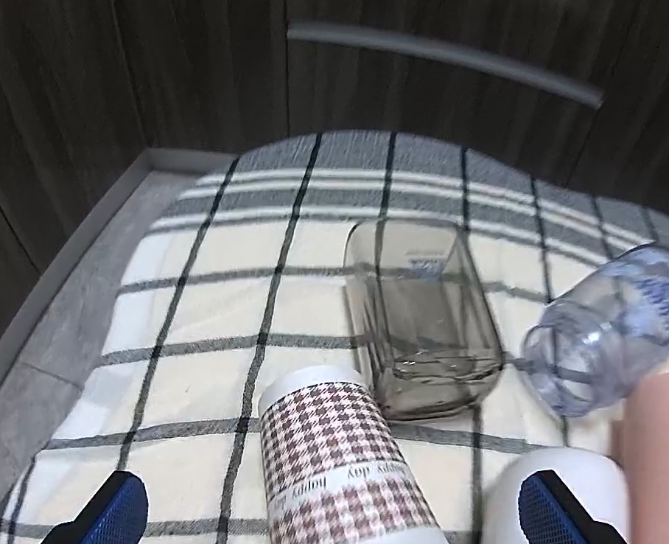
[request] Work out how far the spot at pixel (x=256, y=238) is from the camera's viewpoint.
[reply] Close to 304 mm.
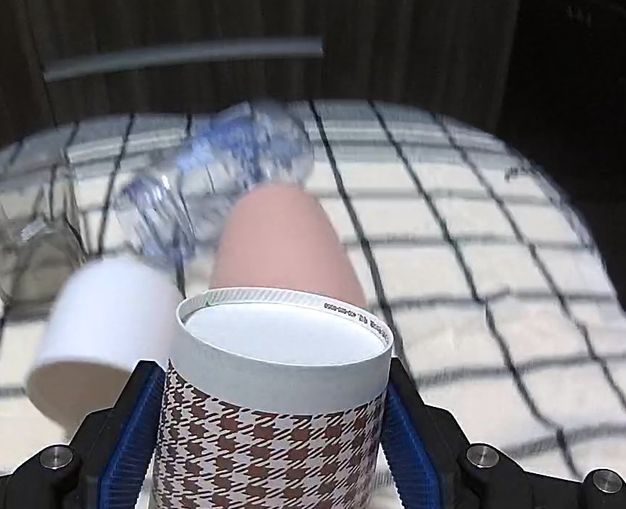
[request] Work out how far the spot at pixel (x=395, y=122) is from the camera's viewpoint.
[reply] Close to 426 mm.
